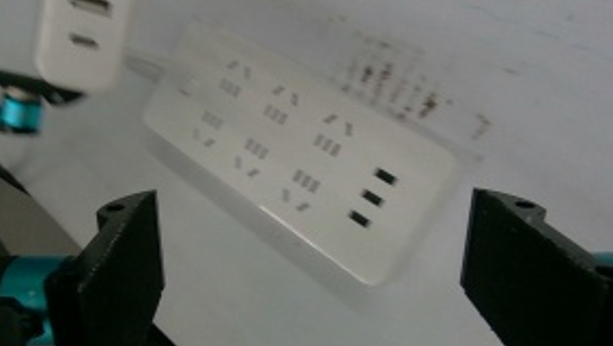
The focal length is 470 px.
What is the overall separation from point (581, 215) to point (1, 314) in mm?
268

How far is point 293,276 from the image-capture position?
0.310 meters

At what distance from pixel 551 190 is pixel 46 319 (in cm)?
25.7

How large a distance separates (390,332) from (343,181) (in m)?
0.095

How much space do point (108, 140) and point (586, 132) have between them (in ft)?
1.121

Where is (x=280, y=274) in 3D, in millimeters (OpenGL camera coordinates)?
(-18, -69, -314)

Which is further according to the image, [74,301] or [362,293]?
[362,293]

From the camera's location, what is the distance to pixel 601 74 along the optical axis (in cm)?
26.1

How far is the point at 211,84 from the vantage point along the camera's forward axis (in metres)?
0.315

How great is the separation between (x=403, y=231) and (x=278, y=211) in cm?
7.7

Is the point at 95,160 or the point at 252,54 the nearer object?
the point at 252,54

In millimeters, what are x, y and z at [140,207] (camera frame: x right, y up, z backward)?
(-34, -7, -94)

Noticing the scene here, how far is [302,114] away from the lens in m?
0.291

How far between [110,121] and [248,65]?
0.157 meters

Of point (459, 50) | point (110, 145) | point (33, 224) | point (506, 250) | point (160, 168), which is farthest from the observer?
point (33, 224)

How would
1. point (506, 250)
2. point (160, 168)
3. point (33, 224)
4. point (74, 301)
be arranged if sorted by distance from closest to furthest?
point (74, 301), point (506, 250), point (160, 168), point (33, 224)

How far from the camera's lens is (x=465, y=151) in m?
0.280

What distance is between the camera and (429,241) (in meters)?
0.281

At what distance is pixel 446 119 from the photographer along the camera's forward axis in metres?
0.287

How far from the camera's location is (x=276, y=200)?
29.0 centimetres

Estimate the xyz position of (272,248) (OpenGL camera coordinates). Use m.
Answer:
(-0.024, -0.052, -0.318)

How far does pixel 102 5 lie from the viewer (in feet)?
0.544

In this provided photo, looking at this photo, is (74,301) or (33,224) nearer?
(74,301)
